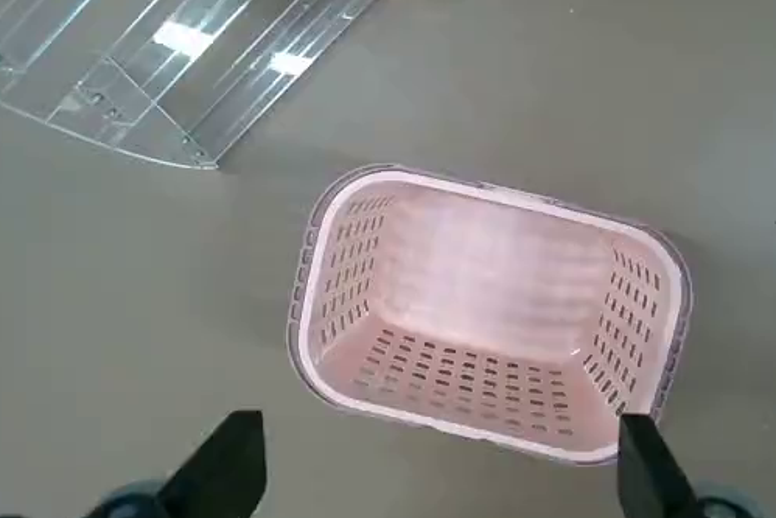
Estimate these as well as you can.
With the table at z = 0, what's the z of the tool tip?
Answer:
about 480 millimetres
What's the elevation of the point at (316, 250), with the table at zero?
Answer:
about 177 millimetres
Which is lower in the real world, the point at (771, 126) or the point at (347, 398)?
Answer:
the point at (771, 126)
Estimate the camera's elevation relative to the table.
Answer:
about 628 millimetres
